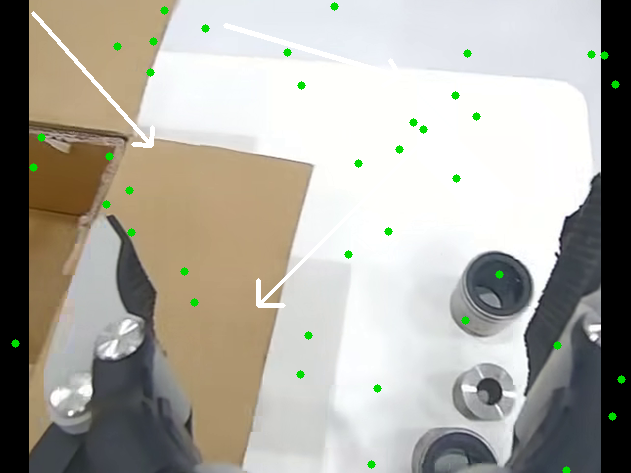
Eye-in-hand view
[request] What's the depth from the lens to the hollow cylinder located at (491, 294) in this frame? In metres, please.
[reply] ~0.352 m
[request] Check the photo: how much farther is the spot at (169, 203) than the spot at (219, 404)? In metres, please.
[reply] ~0.045 m
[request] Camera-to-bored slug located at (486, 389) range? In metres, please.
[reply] ~0.334 m
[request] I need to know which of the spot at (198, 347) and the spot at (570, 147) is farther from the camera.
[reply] The spot at (570, 147)
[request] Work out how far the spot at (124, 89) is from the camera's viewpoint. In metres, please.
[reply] ~0.312 m
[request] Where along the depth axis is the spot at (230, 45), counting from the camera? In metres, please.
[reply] ~1.407 m
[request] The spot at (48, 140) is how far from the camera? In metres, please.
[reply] ~0.324 m
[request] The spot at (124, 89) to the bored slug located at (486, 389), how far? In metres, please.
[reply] ~0.323 m
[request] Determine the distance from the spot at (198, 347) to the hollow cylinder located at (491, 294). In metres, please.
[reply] ~0.218 m
